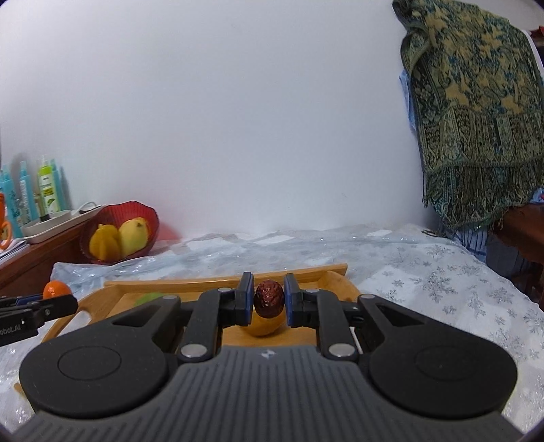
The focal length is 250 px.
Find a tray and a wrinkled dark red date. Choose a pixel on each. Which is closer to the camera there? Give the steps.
Tray: at (118, 296), depth ≈ 33.4 cm
Wrinkled dark red date: at (267, 300), depth ≈ 12.3 cm
Compare the depths: 12.3 < 33.4
Answer: wrinkled dark red date
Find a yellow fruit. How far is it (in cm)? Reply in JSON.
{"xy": [133, 232], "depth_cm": 50.3}
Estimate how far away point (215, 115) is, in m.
0.608
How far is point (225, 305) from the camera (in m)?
0.096
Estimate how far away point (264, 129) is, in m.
0.612
